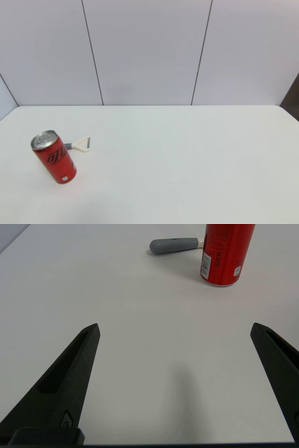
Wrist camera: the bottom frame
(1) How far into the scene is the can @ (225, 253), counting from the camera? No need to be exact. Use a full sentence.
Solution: The estimated depth of the can @ (225, 253) from the camera is 10 inches.
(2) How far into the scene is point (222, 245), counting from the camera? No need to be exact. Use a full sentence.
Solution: The estimated depth of point (222, 245) from the camera is 9 inches.
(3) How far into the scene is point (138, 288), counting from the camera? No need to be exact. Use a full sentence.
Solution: The estimated depth of point (138, 288) from the camera is 11 inches.
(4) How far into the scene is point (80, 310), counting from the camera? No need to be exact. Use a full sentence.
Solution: The estimated depth of point (80, 310) from the camera is 10 inches.
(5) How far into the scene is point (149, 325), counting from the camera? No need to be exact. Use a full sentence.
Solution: The estimated depth of point (149, 325) from the camera is 9 inches.
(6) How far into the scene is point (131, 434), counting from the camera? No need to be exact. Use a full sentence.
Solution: The estimated depth of point (131, 434) from the camera is 6 inches.
